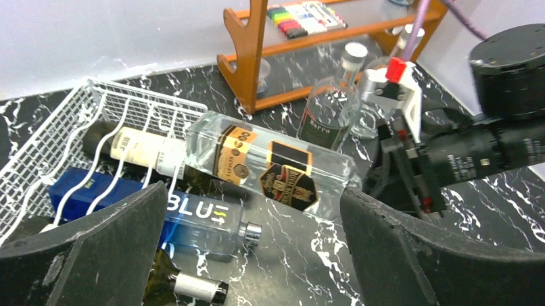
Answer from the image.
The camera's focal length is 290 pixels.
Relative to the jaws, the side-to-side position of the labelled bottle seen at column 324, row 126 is 12 cm to the right.
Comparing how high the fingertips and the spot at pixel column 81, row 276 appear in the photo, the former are higher.
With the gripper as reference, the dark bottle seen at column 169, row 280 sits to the left.
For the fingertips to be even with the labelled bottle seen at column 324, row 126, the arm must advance 27 cm.
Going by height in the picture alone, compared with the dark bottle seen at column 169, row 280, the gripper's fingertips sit higher.
